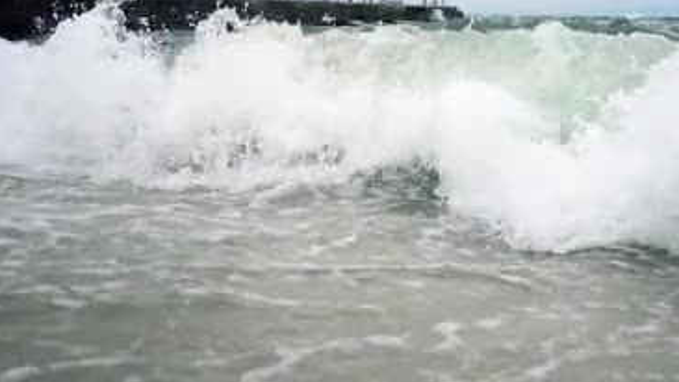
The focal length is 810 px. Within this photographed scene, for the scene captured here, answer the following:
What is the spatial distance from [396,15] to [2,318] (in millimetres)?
51184

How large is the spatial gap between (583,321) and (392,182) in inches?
124

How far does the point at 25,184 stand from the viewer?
242 inches

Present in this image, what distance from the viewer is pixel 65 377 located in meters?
2.74

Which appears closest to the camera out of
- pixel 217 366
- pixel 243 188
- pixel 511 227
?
pixel 217 366

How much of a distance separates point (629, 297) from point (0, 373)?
8.90ft

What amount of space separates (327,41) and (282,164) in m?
2.79

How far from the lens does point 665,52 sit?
7.09m

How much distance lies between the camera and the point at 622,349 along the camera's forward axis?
3145 mm

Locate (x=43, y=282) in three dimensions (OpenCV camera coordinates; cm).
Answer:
(-133, 41, 373)

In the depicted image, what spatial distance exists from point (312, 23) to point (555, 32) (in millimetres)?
31994

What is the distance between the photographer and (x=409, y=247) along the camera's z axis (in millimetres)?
4605

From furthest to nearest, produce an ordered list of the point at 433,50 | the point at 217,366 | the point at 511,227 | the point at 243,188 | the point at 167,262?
the point at 433,50
the point at 243,188
the point at 511,227
the point at 167,262
the point at 217,366

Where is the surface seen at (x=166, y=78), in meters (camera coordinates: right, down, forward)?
(-1.79, -1.16, 8.47)

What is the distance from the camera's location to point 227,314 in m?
3.43

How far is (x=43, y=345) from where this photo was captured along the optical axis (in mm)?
3008

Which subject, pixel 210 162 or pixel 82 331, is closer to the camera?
pixel 82 331

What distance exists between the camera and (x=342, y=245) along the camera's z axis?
15.1ft

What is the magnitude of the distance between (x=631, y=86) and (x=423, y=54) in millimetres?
2236

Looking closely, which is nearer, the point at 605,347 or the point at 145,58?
the point at 605,347

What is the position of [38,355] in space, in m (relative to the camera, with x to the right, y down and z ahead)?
(-1.06, 0.58, 2.92)

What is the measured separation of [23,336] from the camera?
309 centimetres

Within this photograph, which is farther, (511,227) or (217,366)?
(511,227)
